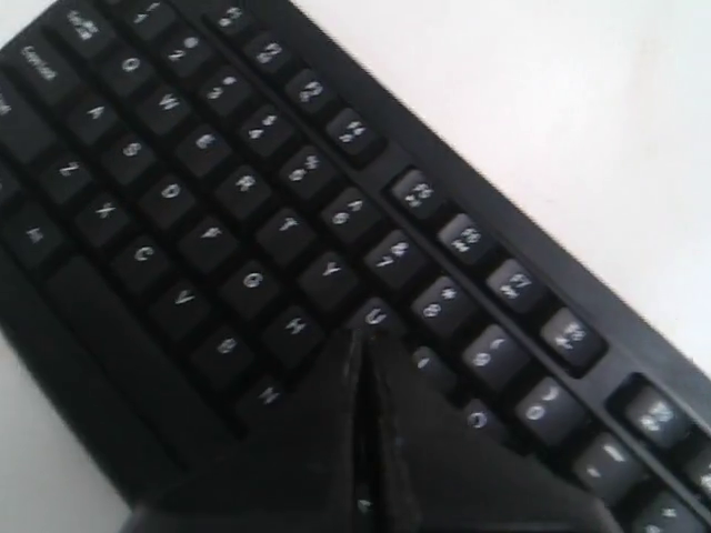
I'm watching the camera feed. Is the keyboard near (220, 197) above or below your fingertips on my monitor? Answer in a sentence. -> The keyboard near (220, 197) appears above the fingertips in the picture.
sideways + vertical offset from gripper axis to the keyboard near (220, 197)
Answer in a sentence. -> In the wrist camera view, aligning the jaws with the keyboard near (220, 197) takes a move of 4.2 centimetres left and 2.8 centimetres up.
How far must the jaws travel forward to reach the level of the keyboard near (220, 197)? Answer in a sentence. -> The approach-axis offset between the TCP and the keyboard near (220, 197) is 6.3 centimetres.
